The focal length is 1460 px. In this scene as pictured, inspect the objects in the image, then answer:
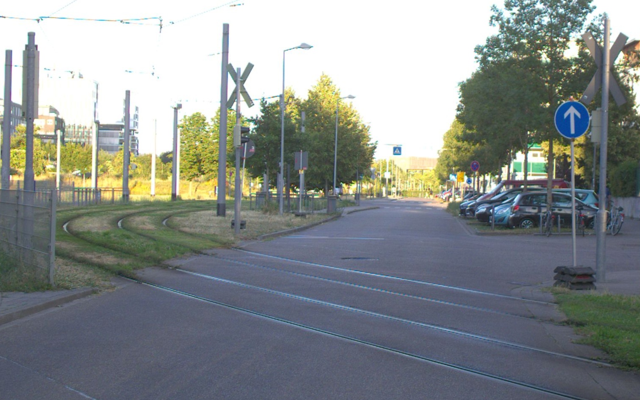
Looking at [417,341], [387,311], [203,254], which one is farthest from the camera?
[203,254]

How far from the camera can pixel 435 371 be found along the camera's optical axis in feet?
39.7

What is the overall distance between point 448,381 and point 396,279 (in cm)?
1194

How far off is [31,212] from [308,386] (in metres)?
11.4

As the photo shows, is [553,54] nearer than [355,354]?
No

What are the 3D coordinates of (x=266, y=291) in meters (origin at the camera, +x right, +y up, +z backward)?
(-0.74, -1.27, -20.32)

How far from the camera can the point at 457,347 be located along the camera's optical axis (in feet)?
46.4

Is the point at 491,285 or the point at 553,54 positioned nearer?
the point at 491,285

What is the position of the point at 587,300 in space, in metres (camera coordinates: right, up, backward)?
(3.50, -1.30, -19.15)

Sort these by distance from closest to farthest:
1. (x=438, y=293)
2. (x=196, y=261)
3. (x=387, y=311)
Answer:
(x=387, y=311)
(x=438, y=293)
(x=196, y=261)

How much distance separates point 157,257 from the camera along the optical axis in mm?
26944

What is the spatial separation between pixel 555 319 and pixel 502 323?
104 cm

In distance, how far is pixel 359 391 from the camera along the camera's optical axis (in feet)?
35.6

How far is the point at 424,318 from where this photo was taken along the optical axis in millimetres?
16979

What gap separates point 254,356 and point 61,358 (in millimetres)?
1670

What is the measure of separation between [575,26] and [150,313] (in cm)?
3481

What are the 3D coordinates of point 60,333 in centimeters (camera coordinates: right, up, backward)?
(-256, -131, -1440)

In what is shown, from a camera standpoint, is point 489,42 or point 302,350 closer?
point 302,350

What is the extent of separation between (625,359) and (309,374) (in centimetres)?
316

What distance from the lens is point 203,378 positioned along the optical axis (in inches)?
447

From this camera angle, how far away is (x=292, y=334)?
48.9 ft

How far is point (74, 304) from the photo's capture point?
17.7 meters

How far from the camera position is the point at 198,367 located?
39.2 ft
